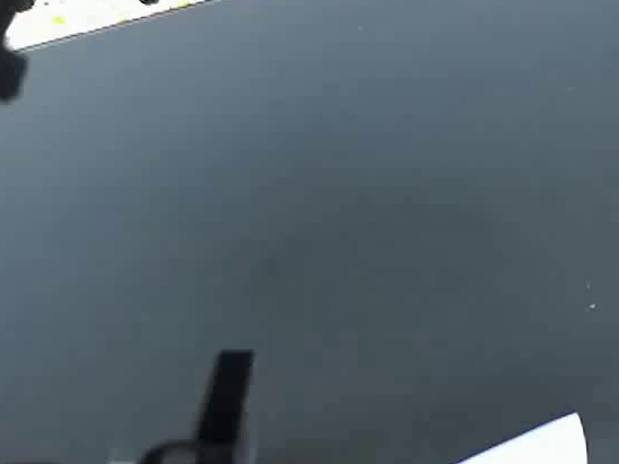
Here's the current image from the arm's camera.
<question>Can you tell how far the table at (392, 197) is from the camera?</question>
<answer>The camera is separated from the table at (392, 197) by 0.464 m.</answer>
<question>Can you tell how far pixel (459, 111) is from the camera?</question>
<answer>The camera is separated from pixel (459, 111) by 0.450 m.</answer>
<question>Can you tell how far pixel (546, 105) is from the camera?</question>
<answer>The camera is separated from pixel (546, 105) by 0.449 m.</answer>
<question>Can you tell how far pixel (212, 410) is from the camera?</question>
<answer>The camera is separated from pixel (212, 410) by 0.132 m.</answer>
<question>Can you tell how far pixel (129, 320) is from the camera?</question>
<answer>The camera is separated from pixel (129, 320) by 0.486 m.</answer>
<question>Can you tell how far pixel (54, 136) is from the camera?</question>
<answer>The camera is separated from pixel (54, 136) by 0.456 m.</answer>
